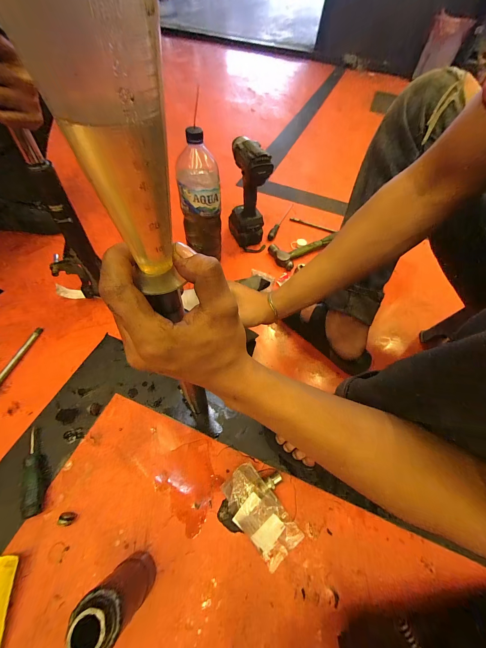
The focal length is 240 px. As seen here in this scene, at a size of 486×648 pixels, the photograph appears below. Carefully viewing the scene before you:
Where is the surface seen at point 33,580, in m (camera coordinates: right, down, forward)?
(-0.294, 0.361, 0.336)

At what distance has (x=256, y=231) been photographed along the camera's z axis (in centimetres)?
71.1

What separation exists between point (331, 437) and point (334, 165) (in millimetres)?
1286

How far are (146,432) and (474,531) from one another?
44.9 cm

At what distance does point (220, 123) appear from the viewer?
138.0cm

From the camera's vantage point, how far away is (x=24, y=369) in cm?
49.4

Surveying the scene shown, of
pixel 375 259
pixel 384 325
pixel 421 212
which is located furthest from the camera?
pixel 384 325

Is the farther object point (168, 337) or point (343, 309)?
point (343, 309)

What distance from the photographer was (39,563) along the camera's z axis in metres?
0.346

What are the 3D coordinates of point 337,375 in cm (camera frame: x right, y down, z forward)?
(21.1, 11.4, 53.0)

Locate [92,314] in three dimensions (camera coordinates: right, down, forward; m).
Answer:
(-0.364, -0.023, 0.578)

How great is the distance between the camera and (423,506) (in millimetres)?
179

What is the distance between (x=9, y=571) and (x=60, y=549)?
0.064 metres

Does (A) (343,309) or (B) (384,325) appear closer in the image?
(A) (343,309)

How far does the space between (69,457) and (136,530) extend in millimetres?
170

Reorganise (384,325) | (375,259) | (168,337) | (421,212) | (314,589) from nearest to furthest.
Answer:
1. (168,337)
2. (421,212)
3. (375,259)
4. (314,589)
5. (384,325)

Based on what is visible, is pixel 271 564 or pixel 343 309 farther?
pixel 343 309

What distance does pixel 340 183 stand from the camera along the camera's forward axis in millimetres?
1064

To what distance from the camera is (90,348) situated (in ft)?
1.752

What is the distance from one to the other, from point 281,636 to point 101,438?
397mm

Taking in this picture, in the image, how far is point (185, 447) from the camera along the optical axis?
435mm

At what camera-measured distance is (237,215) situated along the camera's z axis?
0.704m

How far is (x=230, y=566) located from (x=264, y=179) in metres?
0.757
